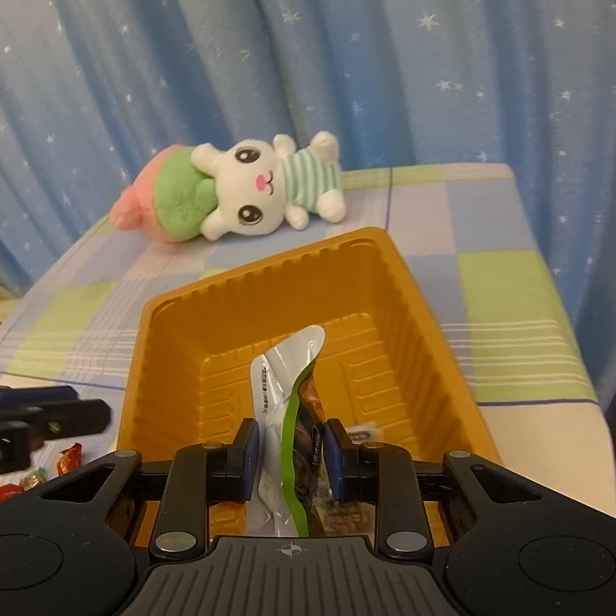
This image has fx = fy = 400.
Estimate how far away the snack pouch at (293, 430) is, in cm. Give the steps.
True size ≈ 2.1 cm
Opposite edges: (259, 429), (322, 431)
Size in the image = √((322 - 259)² + (431 - 429)²) = 63 px
Depth = focal length × true size / size in the image = 400 × 2.1 / 63 = 13.3 cm
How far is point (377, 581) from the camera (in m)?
0.048
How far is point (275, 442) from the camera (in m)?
0.121
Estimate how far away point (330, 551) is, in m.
0.055
